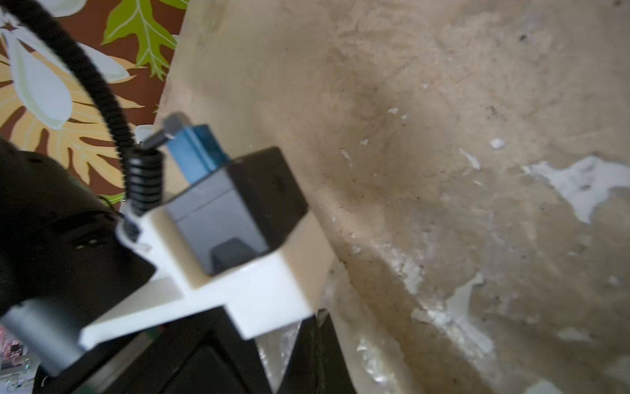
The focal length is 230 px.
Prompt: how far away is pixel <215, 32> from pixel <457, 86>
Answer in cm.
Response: 30.6

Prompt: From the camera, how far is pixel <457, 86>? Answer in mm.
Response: 96

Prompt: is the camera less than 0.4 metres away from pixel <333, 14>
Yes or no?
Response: yes

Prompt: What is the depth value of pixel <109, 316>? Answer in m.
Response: 0.082

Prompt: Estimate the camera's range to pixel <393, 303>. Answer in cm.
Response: 10.5

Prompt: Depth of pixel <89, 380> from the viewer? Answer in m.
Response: 0.075

